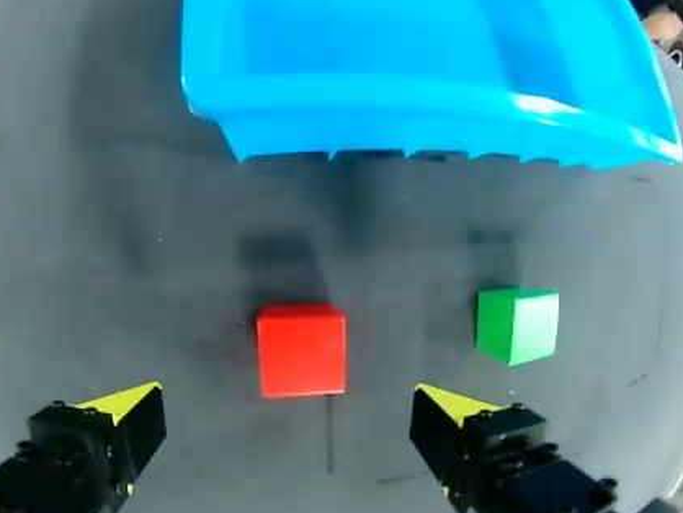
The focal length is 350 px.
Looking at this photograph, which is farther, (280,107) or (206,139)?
(206,139)

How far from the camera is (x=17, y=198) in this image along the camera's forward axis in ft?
0.371

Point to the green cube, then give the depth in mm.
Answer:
(517,322), 129 mm

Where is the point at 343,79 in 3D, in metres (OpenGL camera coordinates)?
(0.002, 0.040, -0.071)

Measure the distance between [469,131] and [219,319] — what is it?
12.1cm

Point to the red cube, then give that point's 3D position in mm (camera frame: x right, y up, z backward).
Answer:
(301, 350), at (-13, -32, -114)

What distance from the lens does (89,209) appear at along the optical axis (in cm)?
12.3

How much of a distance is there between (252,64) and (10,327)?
17.8cm

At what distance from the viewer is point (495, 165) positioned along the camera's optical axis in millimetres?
157

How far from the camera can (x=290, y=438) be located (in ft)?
0.459

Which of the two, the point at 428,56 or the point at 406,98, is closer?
the point at 406,98

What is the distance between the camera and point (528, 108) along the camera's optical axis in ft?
0.263

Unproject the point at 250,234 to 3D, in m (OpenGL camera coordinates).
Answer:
(-0.037, 0.009, -0.137)

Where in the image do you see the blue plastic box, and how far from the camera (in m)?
[402, 18], 0.143 m

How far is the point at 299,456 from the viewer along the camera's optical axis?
14.1 cm

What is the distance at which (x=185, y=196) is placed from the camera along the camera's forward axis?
5.17 inches

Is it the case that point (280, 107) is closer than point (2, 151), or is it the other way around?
point (280, 107)

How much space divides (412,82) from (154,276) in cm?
12.2

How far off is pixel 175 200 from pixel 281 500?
0.153 metres

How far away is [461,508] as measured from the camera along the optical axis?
0.204 feet
